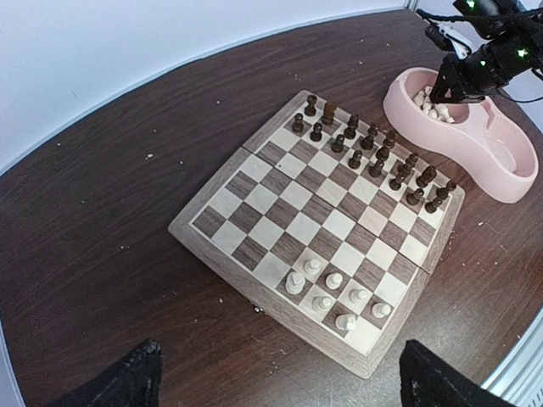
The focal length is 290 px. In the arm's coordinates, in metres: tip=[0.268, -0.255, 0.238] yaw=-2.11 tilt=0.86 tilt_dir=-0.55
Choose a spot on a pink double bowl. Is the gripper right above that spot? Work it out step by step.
Pink double bowl: pixel (484, 142)
Going straight down, the gripper lands at: (280, 345)
Error right in the image ≈ 0.311 m
Error up in the image ≈ 0.259 m
Image right, in the arm's axes = (cos(yaw), sin(yaw)) = (cos(-2.11), sin(-2.11)) = (-0.513, -0.858)
Image up, in the arm's axes = (-sin(yaw), cos(yaw)) = (0.858, -0.513)
Move = error right * image right + error up * image up = 0.311 * (-0.513, -0.858) + 0.259 * (0.858, -0.513) = (0.063, -0.400) m
New position = tip + move = (0.268, -0.255) + (0.063, -0.400) = (0.331, -0.655) m
Distance to move = sqrt(0.063^2 + (-0.400)^2) = 0.405 m
Lined up (within 0.02 m)? 0.405 >= 0.02, so no
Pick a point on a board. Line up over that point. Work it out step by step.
Board: pixel (285, 203)
Going straight down, the gripper lands at: (280, 345)
Error right in the image ≈ 0.005 m
Error up in the image ≈ 0.161 m
Image right, in the arm's axes = (cos(yaw), sin(yaw)) = (cos(-2.11), sin(-2.11)) = (-0.513, -0.858)
Image up, in the arm's axes = (-sin(yaw), cos(yaw)) = (0.858, -0.513)
Move = error right * image right + error up * image up = 0.005 * (-0.513, -0.858) + 0.161 * (0.858, -0.513) = (0.136, -0.087) m
New position = tip + move = (0.268, -0.255) + (0.136, -0.087) = (0.404, -0.342) m
Distance to move = sqrt(0.136^2 + (-0.087)^2) = 0.161 m
Lined up to begin with (within 0.02 m)? 0.161 >= 0.02, so no
